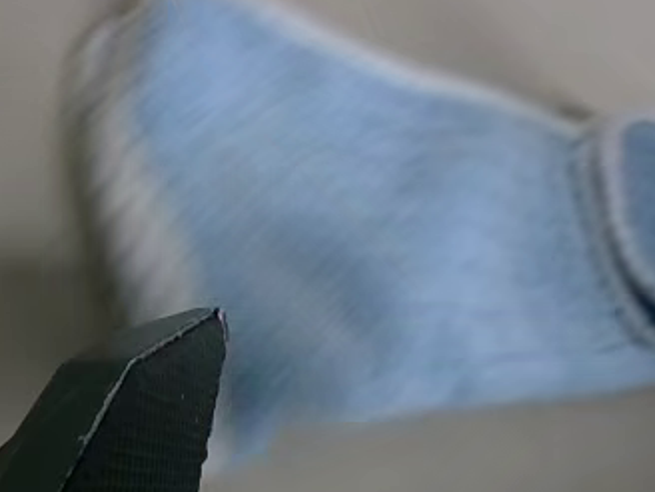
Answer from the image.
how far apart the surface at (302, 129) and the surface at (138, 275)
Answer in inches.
roughly 2.4 inches

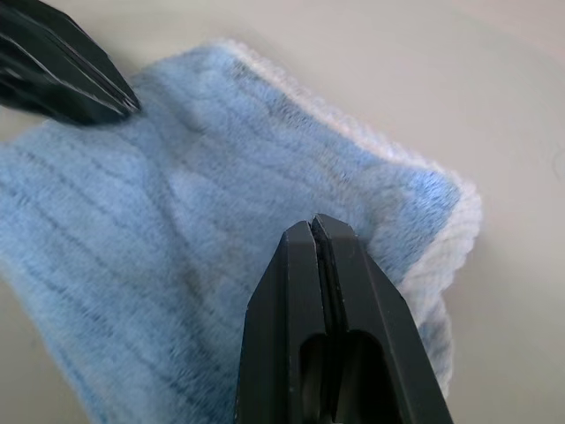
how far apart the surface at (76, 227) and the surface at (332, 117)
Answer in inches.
roughly 3.4 inches

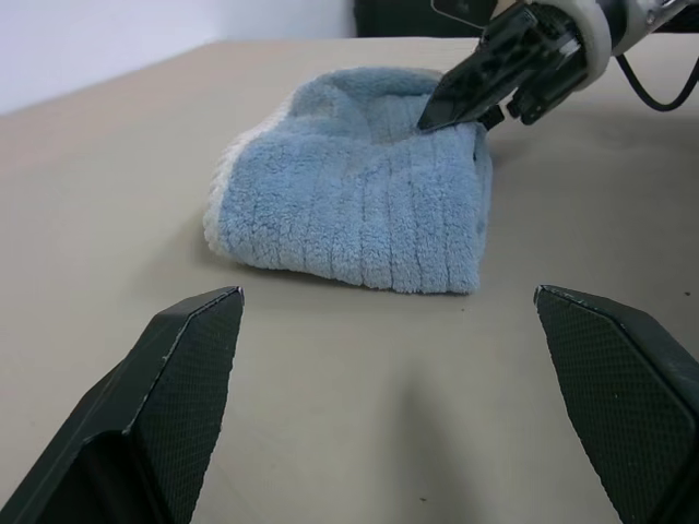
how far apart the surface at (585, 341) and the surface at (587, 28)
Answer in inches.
roughly 7.9 inches

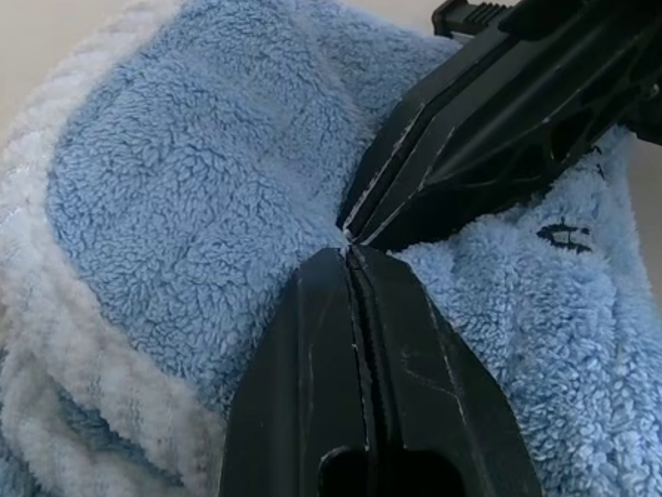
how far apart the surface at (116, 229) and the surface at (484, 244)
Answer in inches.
roughly 2.5 inches

